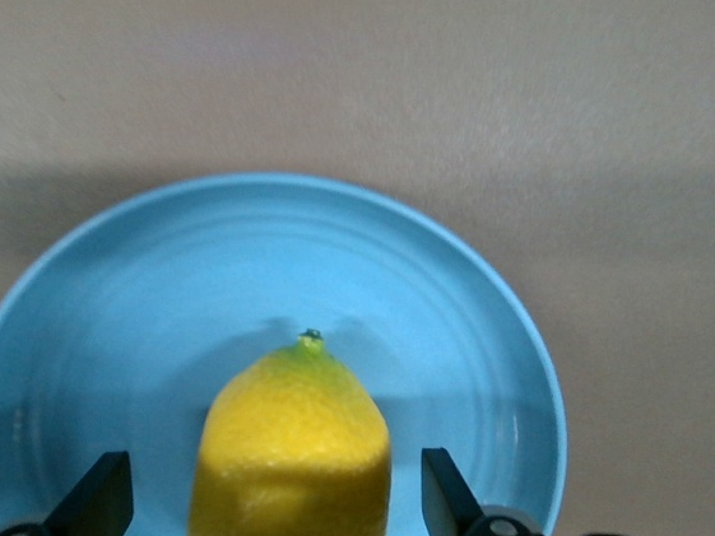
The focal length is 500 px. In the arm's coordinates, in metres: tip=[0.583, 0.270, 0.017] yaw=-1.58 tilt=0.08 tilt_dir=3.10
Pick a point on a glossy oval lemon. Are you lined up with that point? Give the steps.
Glossy oval lemon: at (292, 466)
Going straight down, the gripper lands at: (277, 456)
Error right in the picture: about 0.006 m
Error up in the picture: about 0.014 m, ignoring height (the point only appears below the landing spot because of the viewpoint)
Picture right, in the arm's axes = (cos(yaw), sin(yaw)) = (cos(-1.58), sin(-1.58)) = (-0.009, -1.000)
Picture up, in the arm's axes = (-sin(yaw), cos(yaw)) = (1.000, -0.009)
Move = error right * picture right + error up * picture up = 0.006 * (-0.009, -1.000) + 0.014 * (1.000, -0.009) = (0.014, -0.006) m
New position = tip + move = (0.583, 0.270) + (0.014, -0.006) = (0.597, 0.264) m
Distance to move = sqrt(0.014^2 + (-0.006)^2) = 0.015 m
Lined up (within 0.02 m)? 0.015 < 0.02, so yes
